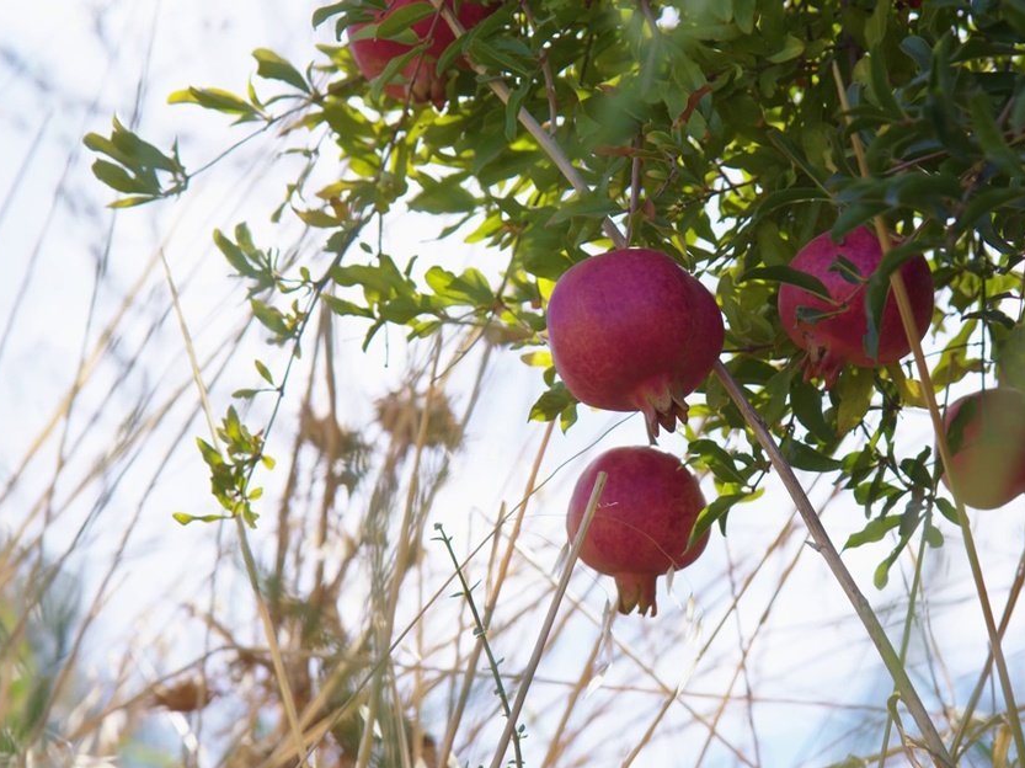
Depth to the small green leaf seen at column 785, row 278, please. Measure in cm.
roughly 72.9 centimeters
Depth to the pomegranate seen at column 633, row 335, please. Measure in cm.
roughly 72.5 centimeters
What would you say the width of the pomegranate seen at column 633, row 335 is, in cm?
roughly 7.4 centimeters
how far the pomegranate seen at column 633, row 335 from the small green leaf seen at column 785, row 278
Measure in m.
roughly 0.068 meters
